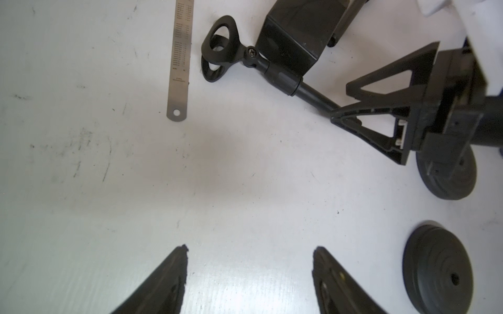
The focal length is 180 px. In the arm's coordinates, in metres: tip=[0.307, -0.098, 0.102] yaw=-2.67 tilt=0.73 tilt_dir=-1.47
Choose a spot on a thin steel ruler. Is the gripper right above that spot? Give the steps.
Thin steel ruler: pixel (179, 62)
Where the gripper would land: (223, 227)
Gap right in the image ~ -0.054 m
Gap up in the image ~ 0.163 m
Image right, in the arm's axes = (cos(yaw), sin(yaw)) = (cos(-2.67), sin(-2.67)) = (-0.891, -0.454)
Image up, in the arm's axes = (-sin(yaw), cos(yaw)) = (0.454, -0.891)
Move = gap right * image right + gap up * image up = -0.054 * (-0.891, -0.454) + 0.163 * (0.454, -0.891) = (0.122, -0.121) m
Goal = tip + move = (0.307, -0.098) + (0.122, -0.121) = (0.429, -0.219) m
Distance to move = sqrt(0.122**2 + (-0.121)**2) = 0.172 m
Lined up (within 0.02 m)? 0.172 >= 0.02, so no
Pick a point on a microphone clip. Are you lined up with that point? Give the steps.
Microphone clip: pixel (305, 91)
Where the gripper would land: (223, 227)
Gap right in the image ~ 0.090 m
Gap up in the image ~ 0.144 m
Image right, in the arm's axes = (cos(yaw), sin(yaw)) = (cos(-2.67), sin(-2.67)) = (-0.891, -0.454)
Image up, in the arm's axes = (-sin(yaw), cos(yaw)) = (0.454, -0.891)
Move = gap right * image right + gap up * image up = 0.090 * (-0.891, -0.454) + 0.144 * (0.454, -0.891) = (-0.015, -0.169) m
Goal = tip + move = (0.307, -0.098) + (-0.015, -0.169) = (0.292, -0.267) m
Distance to move = sqrt((-0.015)**2 + (-0.169)**2) = 0.170 m
Lined up (within 0.02 m)? 0.170 >= 0.02, so no
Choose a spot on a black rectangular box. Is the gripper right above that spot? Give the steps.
Black rectangular box: pixel (297, 35)
Where the gripper would land: (223, 227)
Gap right in the image ~ 0.064 m
Gap up in the image ~ 0.185 m
Image right, in the arm's axes = (cos(yaw), sin(yaw)) = (cos(-2.67), sin(-2.67)) = (-0.891, -0.454)
Image up, in the arm's axes = (-sin(yaw), cos(yaw)) = (0.454, -0.891)
Move = gap right * image right + gap up * image up = 0.064 * (-0.891, -0.454) + 0.185 * (0.454, -0.891) = (0.027, -0.194) m
Goal = tip + move = (0.307, -0.098) + (0.027, -0.194) = (0.334, -0.292) m
Distance to move = sqrt(0.027**2 + (-0.194)**2) = 0.196 m
Lined up (within 0.02 m)? 0.196 >= 0.02, so no
